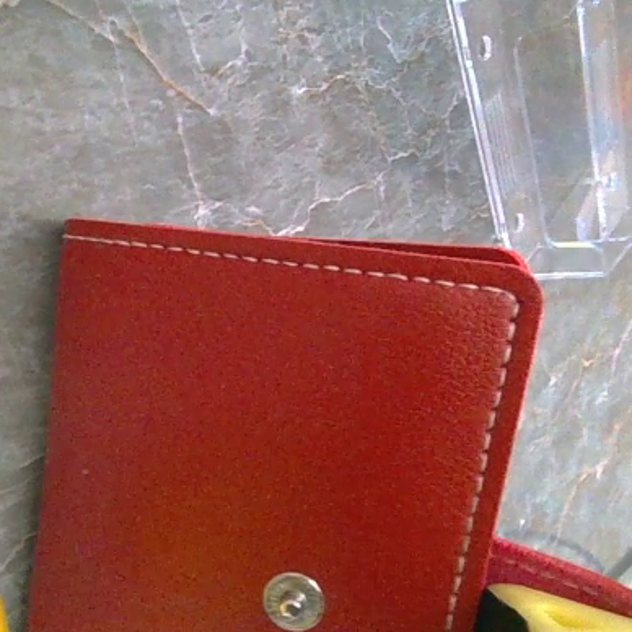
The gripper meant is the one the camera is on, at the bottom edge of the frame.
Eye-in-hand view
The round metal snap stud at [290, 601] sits 8 mm from the gripper's fingertips.
